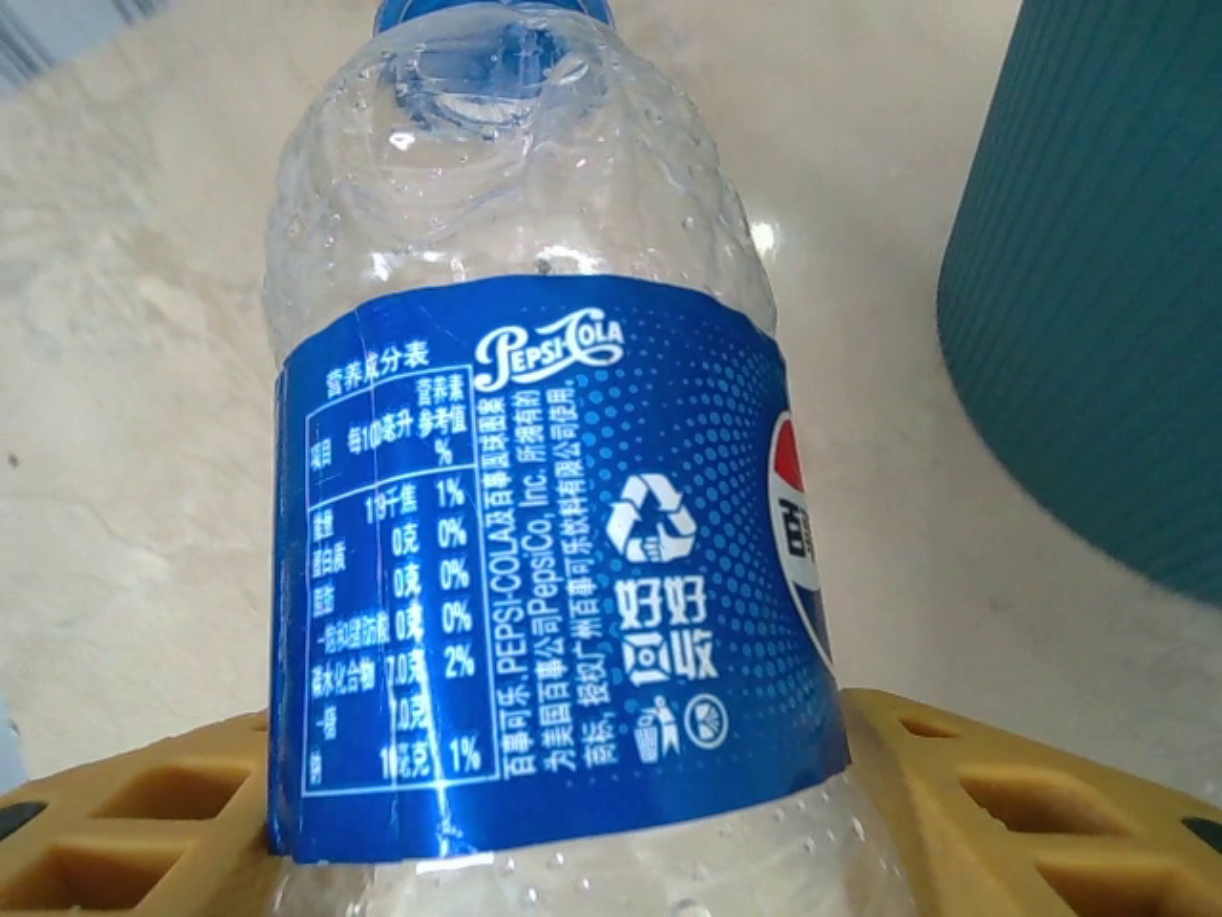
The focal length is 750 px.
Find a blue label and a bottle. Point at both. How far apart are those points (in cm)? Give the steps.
Blue label: at (548, 616), depth ≈ 5.6 cm
Bottle: at (554, 686), depth ≈ 5.5 cm
Gap across the image ≈ 0.5 cm
Depth gap = 5.6 − 5.5 = 0.1 cm
Straight-line distance = √(gap across the image² + depth gap²) = √(0.5² + 0.1²) = 0.5 cm
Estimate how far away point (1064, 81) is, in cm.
15.6
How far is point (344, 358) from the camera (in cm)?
6.6
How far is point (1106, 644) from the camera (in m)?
0.211
